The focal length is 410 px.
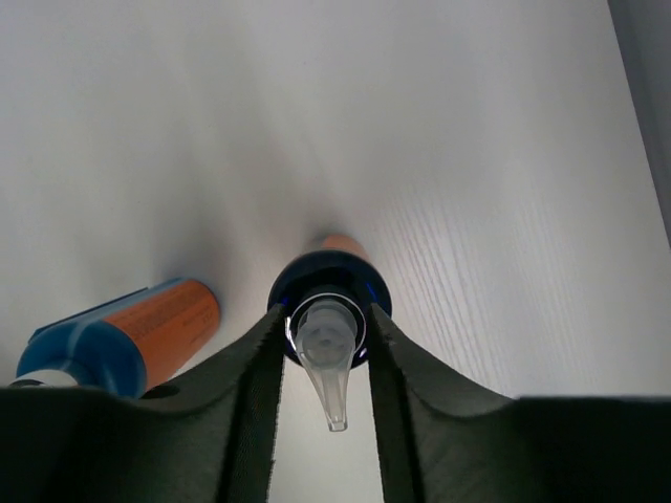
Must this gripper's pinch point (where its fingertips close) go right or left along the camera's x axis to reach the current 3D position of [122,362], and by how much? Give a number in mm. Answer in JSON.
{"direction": "left", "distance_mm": 92}

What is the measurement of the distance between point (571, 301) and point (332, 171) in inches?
8.11

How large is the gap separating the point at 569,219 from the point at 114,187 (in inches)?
13.40

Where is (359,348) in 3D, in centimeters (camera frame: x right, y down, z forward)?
(0.8, 3.3, 14.4)

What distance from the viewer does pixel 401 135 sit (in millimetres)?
298

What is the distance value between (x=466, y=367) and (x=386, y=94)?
0.700 feet

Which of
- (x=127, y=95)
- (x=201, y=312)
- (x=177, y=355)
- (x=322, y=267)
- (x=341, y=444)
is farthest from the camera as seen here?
(x=341, y=444)

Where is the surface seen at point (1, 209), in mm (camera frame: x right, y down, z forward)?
(-254, -35, 308)

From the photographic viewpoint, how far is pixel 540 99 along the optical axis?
29.4cm

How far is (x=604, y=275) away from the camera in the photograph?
0.31m

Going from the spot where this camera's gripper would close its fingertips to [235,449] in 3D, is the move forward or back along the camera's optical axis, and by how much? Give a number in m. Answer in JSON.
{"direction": "back", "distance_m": 0.076}

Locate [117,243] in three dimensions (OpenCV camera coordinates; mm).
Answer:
(-165, -9, 310)

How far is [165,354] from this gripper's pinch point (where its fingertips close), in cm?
11.3

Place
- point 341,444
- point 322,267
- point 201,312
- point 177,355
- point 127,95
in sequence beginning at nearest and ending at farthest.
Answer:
point 322,267 < point 177,355 < point 201,312 < point 127,95 < point 341,444

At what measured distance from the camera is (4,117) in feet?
0.99

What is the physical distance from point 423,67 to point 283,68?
0.10 meters

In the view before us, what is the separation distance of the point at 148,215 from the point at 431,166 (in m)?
0.21

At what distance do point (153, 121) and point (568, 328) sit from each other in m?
0.35

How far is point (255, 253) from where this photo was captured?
0.31m

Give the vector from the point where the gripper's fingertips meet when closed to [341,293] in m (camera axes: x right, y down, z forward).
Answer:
(0.006, -0.007, -0.004)

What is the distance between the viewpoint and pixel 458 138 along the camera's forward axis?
29.8cm

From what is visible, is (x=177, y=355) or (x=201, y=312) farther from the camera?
(x=201, y=312)

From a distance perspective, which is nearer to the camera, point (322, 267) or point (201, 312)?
point (322, 267)

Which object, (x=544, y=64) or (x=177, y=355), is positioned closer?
(x=177, y=355)

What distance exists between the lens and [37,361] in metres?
0.17

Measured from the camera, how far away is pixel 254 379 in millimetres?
89

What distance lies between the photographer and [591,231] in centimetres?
30.4
